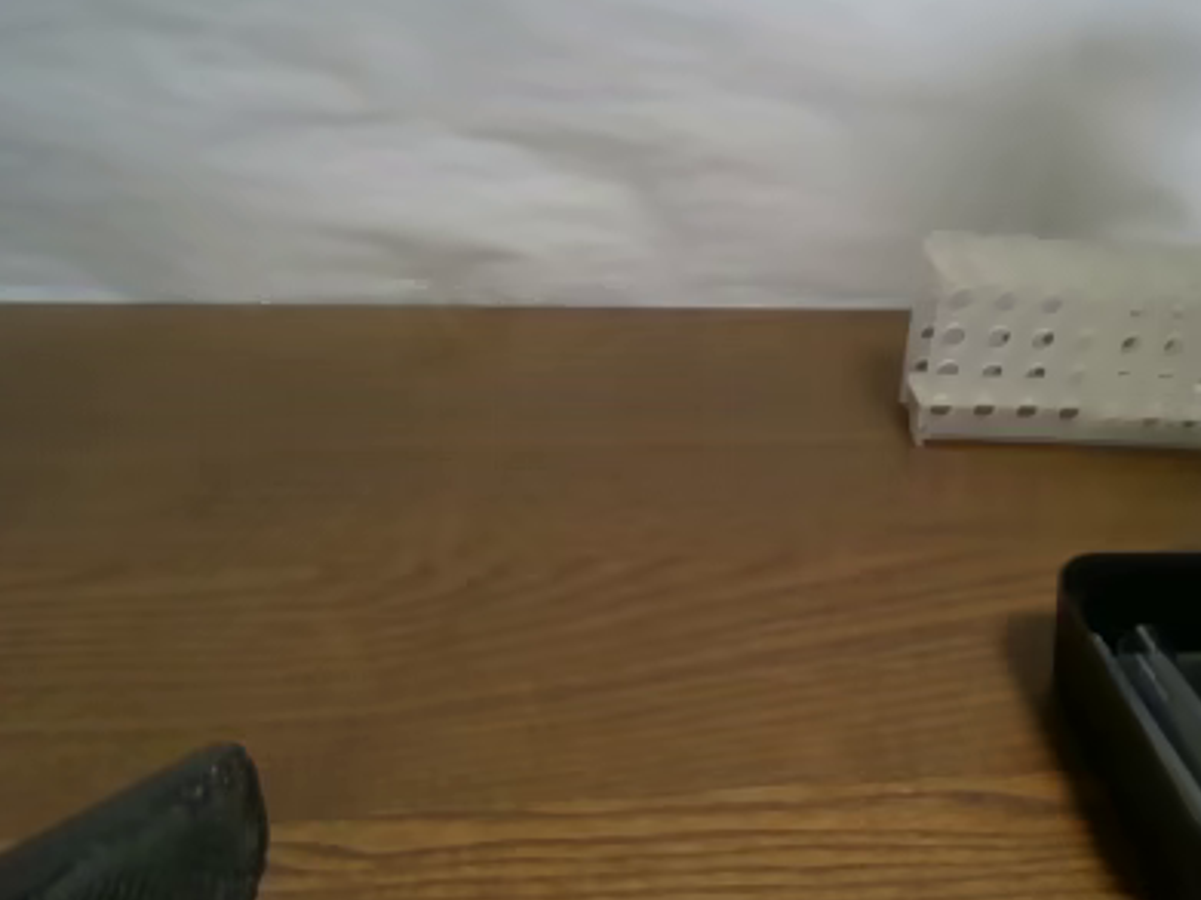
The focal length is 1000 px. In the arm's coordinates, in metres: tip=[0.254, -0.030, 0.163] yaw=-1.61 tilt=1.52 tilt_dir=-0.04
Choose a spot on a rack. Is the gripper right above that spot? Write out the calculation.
Rack: at (1095, 342)
Spot straight below the gripper: below the image
Offset right in the image ≈ 0.165 m
Offset up in the image ≈ 0.385 m
Image right, in the arm's axes = (cos(yaw), sin(yaw)) = (cos(-1.61), sin(-1.61)) = (-0.039, -0.999)
Image up, in the arm's axes = (-sin(yaw), cos(yaw)) = (0.999, -0.039)
Move = offset right · image right + offset up · image up = 0.165 · (-0.039, -0.999) + 0.385 · (0.999, -0.039) = (0.378, -0.180) m
Goal = tip + move = (0.254, -0.030) + (0.378, -0.180) = (0.632, -0.210) m
Length of the move = √(0.378² + (-0.180)²) = 0.419 m
Lined up (within 0.02 m)? 0.419 ≥ 0.02, so no
